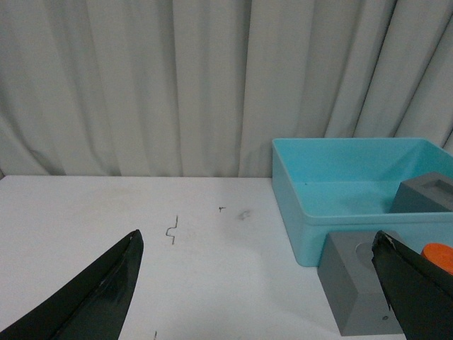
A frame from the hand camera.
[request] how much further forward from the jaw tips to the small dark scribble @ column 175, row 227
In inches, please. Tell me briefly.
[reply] 11.8 in forward.
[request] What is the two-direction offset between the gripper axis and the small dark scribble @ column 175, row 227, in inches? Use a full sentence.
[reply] It's 3.8 in to the left and 10.0 in down in the gripper's frame.
